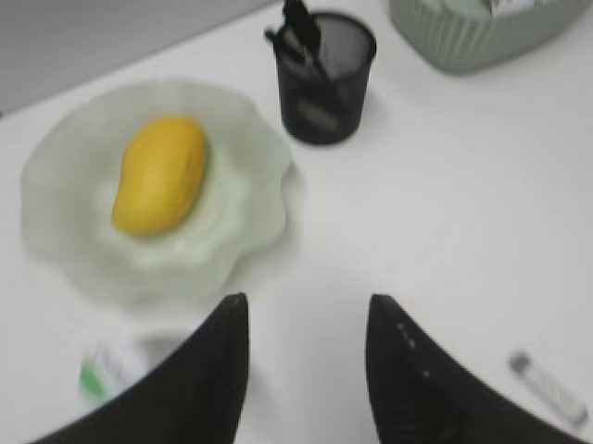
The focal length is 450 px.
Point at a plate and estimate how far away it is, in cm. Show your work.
Location: (55, 184)
Endpoints: (69, 277), (250, 100)
Apparent span = √((250 - 69)² + (277 - 100)²) = 253 px
True span ≈ 19.7 cm
Distance = focal length · true span / apparent span = 450 · 19.7 / 253 = 35.0 cm
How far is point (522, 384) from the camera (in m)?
0.336
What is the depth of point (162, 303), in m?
0.366
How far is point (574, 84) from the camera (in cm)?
45.7
